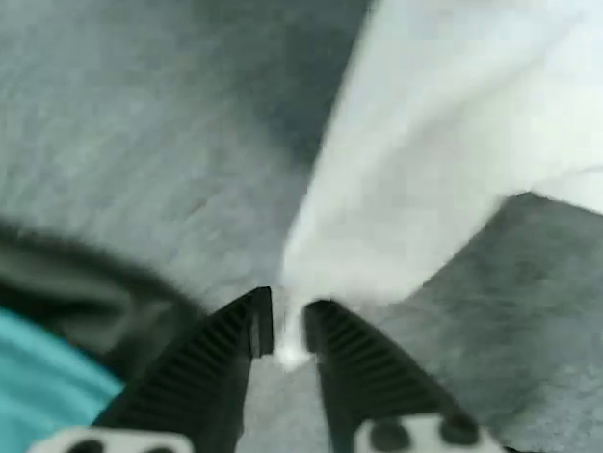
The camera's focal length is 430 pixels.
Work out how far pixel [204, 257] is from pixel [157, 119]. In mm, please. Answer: 60 mm.
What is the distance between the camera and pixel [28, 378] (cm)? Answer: 16.3 cm.
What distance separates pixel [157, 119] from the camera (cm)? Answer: 16.4 cm.
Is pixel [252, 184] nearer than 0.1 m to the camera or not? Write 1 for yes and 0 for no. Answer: 0
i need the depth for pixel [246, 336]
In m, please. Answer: 0.111 m.
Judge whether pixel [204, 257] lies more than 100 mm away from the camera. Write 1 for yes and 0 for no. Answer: 1
